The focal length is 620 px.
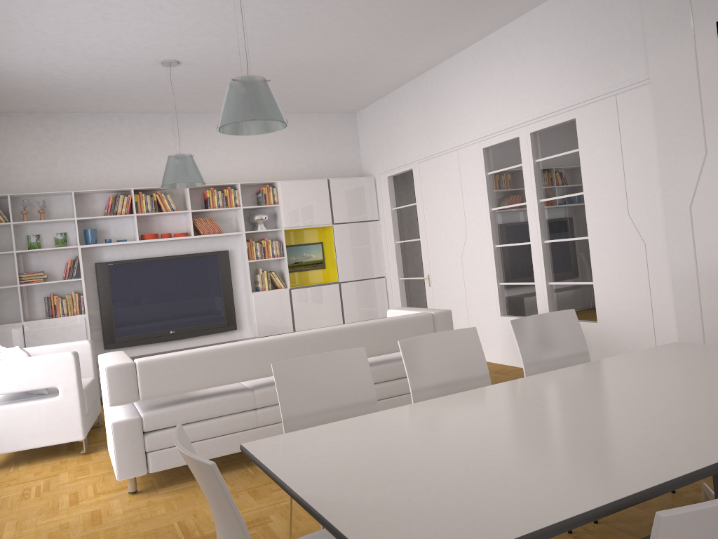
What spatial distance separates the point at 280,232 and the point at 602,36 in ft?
15.7

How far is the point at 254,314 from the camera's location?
8231mm

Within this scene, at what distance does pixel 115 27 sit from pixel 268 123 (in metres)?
2.10

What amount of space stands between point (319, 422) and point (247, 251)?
18.6 ft

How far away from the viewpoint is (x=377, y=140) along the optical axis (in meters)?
8.90

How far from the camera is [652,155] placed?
4.88m

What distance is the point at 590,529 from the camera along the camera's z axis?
2.87m

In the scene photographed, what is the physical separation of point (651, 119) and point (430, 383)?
10.2ft

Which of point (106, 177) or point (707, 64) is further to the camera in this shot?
point (106, 177)

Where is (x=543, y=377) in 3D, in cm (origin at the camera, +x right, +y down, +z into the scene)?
(85, 56, 286)

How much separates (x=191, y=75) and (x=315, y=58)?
1369 millimetres

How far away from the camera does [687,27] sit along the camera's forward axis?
4338mm

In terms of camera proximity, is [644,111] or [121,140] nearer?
[644,111]

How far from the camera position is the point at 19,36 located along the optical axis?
17.1ft

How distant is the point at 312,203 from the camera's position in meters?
8.63

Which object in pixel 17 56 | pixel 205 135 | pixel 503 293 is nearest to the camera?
pixel 17 56

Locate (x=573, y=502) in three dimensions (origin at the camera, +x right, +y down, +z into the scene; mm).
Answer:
(520, 597, 1509)

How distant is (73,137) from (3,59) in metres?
2.06

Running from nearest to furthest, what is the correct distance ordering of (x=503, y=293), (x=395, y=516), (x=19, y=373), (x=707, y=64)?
1. (x=395, y=516)
2. (x=707, y=64)
3. (x=19, y=373)
4. (x=503, y=293)

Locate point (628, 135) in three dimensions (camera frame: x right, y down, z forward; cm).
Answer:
(220, -99, 506)

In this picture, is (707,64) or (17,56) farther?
(17,56)

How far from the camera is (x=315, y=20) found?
5568mm

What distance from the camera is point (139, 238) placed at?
792 cm
